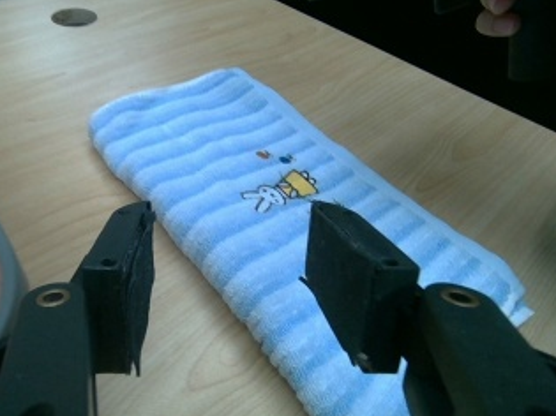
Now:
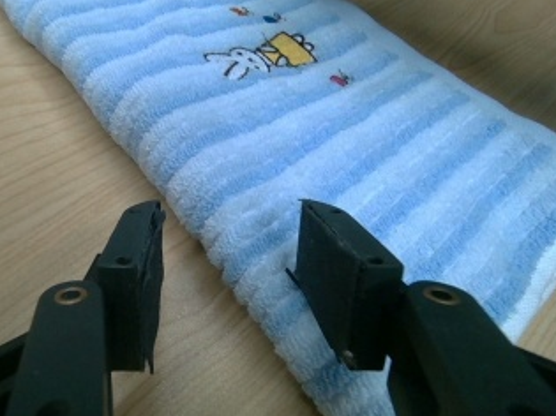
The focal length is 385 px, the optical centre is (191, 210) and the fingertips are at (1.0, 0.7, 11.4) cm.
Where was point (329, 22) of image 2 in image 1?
[326, 161]
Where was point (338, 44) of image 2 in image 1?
[332, 179]
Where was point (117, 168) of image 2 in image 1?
[184, 272]
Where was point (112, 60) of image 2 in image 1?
[182, 201]
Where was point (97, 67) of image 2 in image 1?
[173, 206]
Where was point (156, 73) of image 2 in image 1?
[212, 211]
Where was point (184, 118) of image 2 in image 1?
[233, 244]
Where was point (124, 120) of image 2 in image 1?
[192, 243]
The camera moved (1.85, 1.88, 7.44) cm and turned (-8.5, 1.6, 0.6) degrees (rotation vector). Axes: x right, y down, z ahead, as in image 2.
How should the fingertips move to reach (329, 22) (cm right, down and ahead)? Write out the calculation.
In image 1: (326, 161)
Lens distortion: small
Without the rotation = (326, 161) rotated by (8.5, -1.6, -0.6) degrees = (317, 101)
Disparity in y = 101 - 22 = 79 px
Pixels from centre = 101 - 210 = -109 px
Depth = (focal length * move down - pixels from centre * move ahead) / disparity = (385 * 1.88 - (-109) * 7.44) / 79 = (723.8 - (-810.96)) / 79 = 1534.76 / 79 = 19.4 cm
Right of the camera = (x - centre x) * depth / focal length = (329 - 191) * 19.4 / 385 = 7.0 cm
Down from the camera = (y - centre y) * depth / focal length = (22 - 210) * 19.4 / 385 = -9.5 cm
From the fingertips = (right, down, depth) - fingertips = (7.0, -9.5, 19.4) - (1.0, 0.7, 11.4) = (6.0, -10.2, 8.0) cm
Between the fingers? no
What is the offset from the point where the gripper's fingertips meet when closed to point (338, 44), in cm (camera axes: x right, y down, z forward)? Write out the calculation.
In image 1: (332, 179)
Lens distortion: small
Without the rotation = (332, 179) rotated by (8.5, -1.6, -0.6) degrees = (322, 120)
Disparity in y = 120 - 44 = 76 px
Pixels from centre = 120 - 210 = -90 px
Depth = (focal length * move down - pixels from centre * move ahead) / disparity = (385 * 1.88 - (-90) * 7.44) / 76 = (723.8 - (-669.6)) / 76 = 1393.4 / 76 = 18.3 cm
Right of the camera = (x - centre x) * depth / focal length = (338 - 191) * 18.3 / 385 = 7.0 cm
Down from the camera = (y - centre y) * depth / focal length = (44 - 210) * 18.3 / 385 = -7.9 cm
From the fingertips = (right, down, depth) - fingertips = (7.0, -7.9, 18.3) - (1.0, 0.7, 11.4) = (6.0, -8.6, 6.9) cm
Between the fingers? no
